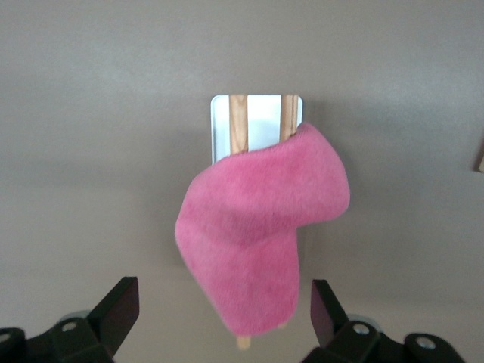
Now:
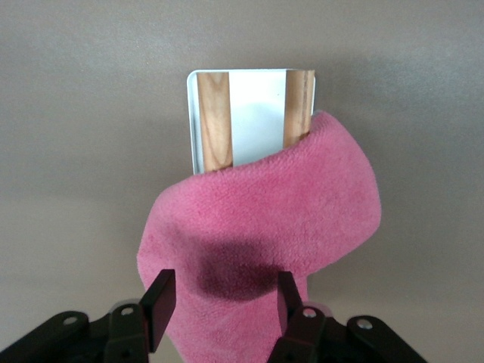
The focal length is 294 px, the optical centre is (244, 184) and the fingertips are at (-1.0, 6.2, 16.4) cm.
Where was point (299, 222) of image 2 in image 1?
[290, 190]
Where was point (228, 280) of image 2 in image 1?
[244, 225]
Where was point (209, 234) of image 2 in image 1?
[233, 193]
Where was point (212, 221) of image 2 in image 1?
[235, 185]
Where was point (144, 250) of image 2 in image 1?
[183, 217]
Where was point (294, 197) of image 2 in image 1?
[286, 173]
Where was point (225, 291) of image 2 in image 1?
[242, 233]
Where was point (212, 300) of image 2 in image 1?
[233, 241]
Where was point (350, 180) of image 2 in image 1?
[325, 167]
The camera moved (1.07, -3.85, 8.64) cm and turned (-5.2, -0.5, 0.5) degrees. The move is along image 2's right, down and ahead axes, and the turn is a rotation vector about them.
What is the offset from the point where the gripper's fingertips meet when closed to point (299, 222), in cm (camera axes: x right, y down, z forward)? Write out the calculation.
Same point in image 1: (290, 190)
Lens distortion: small
Without the rotation = (290, 190) rotated by (5.2, 0.5, -0.5) degrees = (293, 163)
Parallax in y = 163 − 222 = -59 px
Pixels from centre = 163 − 184 = -21 px
Depth = (focal length × move down − pixels from centre × move ahead) / parallax = (294 × (-3.85) − (-21) × 8.64) / (-59) = (-1131.9 − (-181.44)) / (-59) = -950.46 / (-59) = 16.1 cm
Right of the camera = (x − centre x) × depth / focal length = (299 − 244) × 16.1 / 294 = 3.0 cm
Down from the camera = (y − centre y) × depth / focal length = (222 − 184) × 16.1 / 294 = 2.1 cm
Offset = (right, down, depth) − fingertips = (3.0, 2.1, 16.1) − (-1.0, 6.2, 16.4) = (4.0, -4.1, -0.3) cm
Would closing now pinch that exact spot? no
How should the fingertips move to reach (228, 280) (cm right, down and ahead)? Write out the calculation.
Same point in image 1: (244, 225)
Lens distortion: small
Without the rotation = (244, 225) rotated by (5.2, 0.5, -0.5) degrees = (247, 198)
Parallax in y = 198 − 280 = -82 px
Pixels from centre = 198 − 184 = 14 px
Depth = (focal length × move down − pixels from centre × move ahead) / parallax = (294 × (-3.85) − 14 × 8.64) / (-82) = (-1131.9 − 120.96) / (-82) = -1252.86 / (-82) = 15.3 cm
Right of the camera = (x − centre x) × depth / focal length = (228 − 244) × 15.3 / 294 = -0.8 cm
Down from the camera = (y − centre y) × depth / focal length = (280 − 184) × 15.3 / 294 = 5.0 cm
Offset = (right, down, depth) − fingertips = (-0.8, 5.0, 15.3) − (-1.0, 6.2, 16.4) = (0.2, -1.2, -1.1) cm
Would closing now pinch that exact spot? maybe
